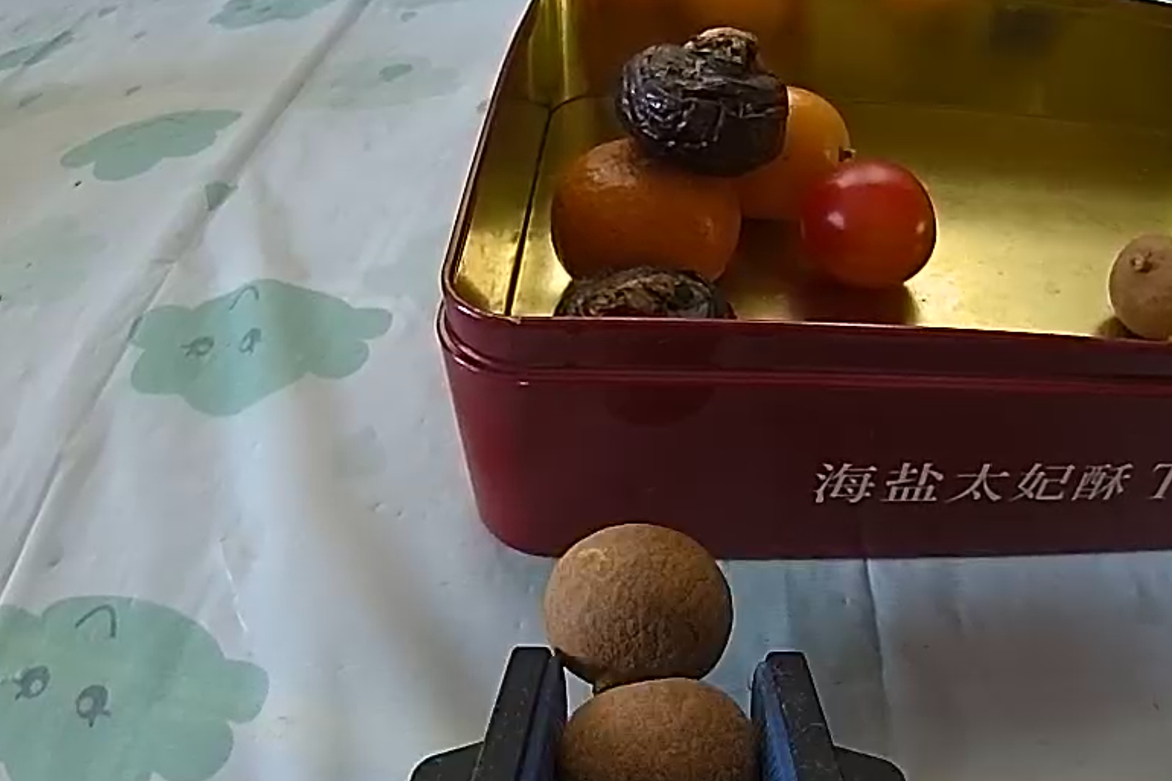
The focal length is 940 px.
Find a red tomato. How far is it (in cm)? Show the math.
Position in the image: (866, 221)
Opposite edges: (798, 224), (935, 224)
Size in the image = 935 − 798 = 137 px
Real size ≈ 3.1 cm
Distance from the camera = focal length × real size / size in the image = 940 × 3.1 / 137 = 21.3 cm
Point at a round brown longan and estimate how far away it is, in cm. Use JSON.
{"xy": [658, 769], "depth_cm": 10.2}
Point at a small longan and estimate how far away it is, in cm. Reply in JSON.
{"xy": [1156, 286], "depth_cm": 19.1}
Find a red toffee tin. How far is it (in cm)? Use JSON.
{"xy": [1000, 469], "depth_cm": 14.6}
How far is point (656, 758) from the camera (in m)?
0.102
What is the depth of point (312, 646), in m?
0.149
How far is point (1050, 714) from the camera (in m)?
0.140
